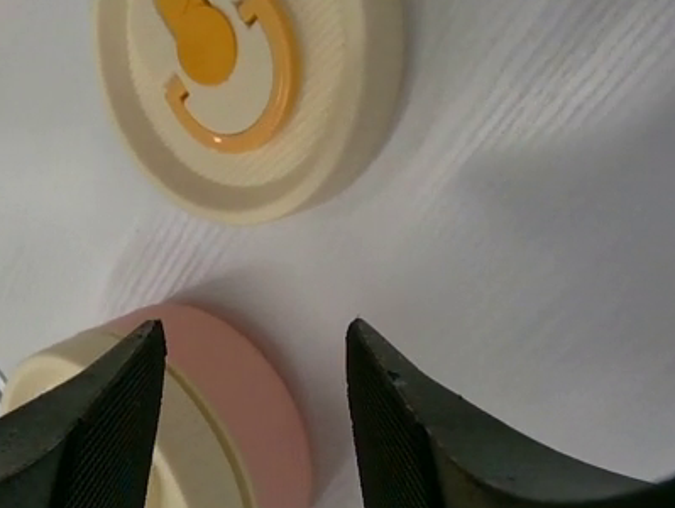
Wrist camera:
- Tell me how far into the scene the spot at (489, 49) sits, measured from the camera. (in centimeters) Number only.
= 17.7
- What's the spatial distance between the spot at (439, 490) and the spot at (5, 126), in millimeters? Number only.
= 301
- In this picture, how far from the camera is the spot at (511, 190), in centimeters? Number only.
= 18.6
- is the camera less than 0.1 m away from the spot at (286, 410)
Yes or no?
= No.
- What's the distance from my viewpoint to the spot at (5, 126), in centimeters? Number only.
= 30.6
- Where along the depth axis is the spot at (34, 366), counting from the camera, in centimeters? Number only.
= 23.1
